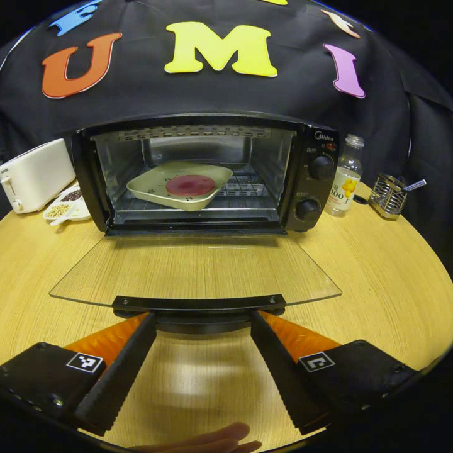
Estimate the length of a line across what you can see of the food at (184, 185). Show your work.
True span ≈ 7.8 cm
Edge pixels: (166, 185), (215, 185)
Span in pixels = 215 - 166 = 49 px
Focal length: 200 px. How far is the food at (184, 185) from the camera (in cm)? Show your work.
Distance = focal length × true span / span in pixels = 200 × 7.8 / 49 = 31.8 cm
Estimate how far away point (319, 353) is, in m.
0.067
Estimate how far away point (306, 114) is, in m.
0.464
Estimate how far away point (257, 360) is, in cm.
15.2
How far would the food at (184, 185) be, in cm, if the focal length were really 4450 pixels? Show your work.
Distance = focal length × true span / span in pixels = 4450 × 7.8 / 49 = 708.4 cm
